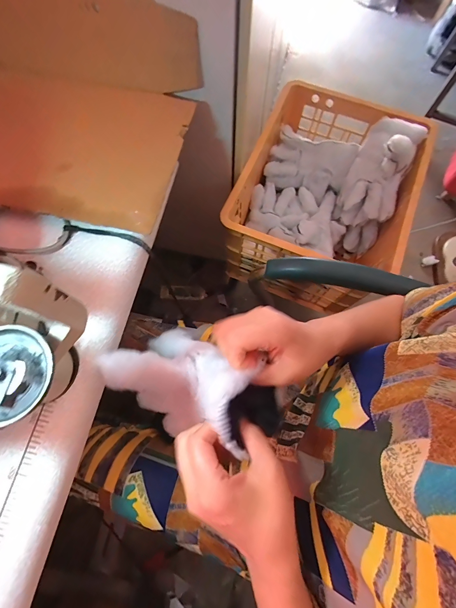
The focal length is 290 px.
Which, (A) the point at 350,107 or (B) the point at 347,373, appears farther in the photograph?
(A) the point at 350,107

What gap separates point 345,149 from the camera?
0.725 m

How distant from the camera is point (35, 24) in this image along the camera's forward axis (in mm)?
405

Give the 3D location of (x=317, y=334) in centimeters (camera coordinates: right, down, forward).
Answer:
(8.3, 2.8, 26.9)

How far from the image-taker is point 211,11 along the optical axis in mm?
384

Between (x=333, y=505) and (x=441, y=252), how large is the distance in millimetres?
1222

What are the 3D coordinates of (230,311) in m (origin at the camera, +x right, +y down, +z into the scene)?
(0.009, 0.028, 1.110)

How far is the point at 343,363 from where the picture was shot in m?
0.345

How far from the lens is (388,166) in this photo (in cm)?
62.2

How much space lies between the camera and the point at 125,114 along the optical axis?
0.410m

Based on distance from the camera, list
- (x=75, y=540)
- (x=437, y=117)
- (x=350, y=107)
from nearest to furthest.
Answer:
(x=350, y=107) → (x=75, y=540) → (x=437, y=117)

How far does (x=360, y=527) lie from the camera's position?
231 mm

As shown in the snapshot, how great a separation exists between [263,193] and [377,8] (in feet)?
6.550

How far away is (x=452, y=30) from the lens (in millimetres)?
1397

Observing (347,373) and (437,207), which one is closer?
(347,373)

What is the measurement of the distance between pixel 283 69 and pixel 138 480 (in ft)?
6.438

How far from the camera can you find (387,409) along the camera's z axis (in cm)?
24.9

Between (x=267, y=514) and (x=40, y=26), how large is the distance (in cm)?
64.6

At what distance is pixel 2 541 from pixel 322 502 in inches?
11.86

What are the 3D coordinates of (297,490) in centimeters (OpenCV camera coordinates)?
(7.6, 20.5, 31.8)

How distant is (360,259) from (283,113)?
0.457 metres

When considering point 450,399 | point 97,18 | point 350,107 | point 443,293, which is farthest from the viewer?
point 350,107

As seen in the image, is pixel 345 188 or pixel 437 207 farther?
pixel 437 207
